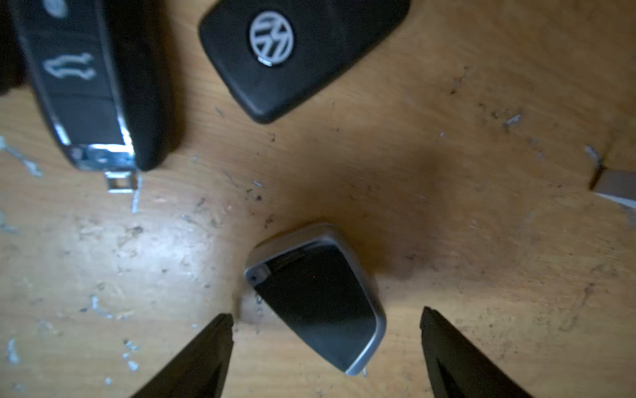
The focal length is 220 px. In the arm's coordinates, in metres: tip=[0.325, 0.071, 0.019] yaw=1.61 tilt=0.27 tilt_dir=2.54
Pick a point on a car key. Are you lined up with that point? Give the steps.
Car key: at (317, 299)
Spot straight below the gripper: (323, 322)
Error right in the picture ~ -0.003 m
Error up in the picture ~ 0.012 m
Picture right, in the arm's axes = (cos(yaw), sin(yaw)) = (cos(1.61), sin(1.61)) = (-0.039, 0.999)
Picture up, in the arm's axes = (-sin(yaw), cos(yaw)) = (-0.999, -0.039)
Move = error right * picture right + error up * picture up = -0.003 * (-0.039, 0.999) + 0.012 * (-0.999, -0.039) = (-0.012, -0.003) m
New position = tip + move = (0.325, 0.071) + (-0.012, -0.003) = (0.313, 0.068) m
Distance to move = sqrt((-0.012)**2 + (-0.003)**2) = 0.012 m
Lined up (within 0.02 m)? 0.012 < 0.02, so yes
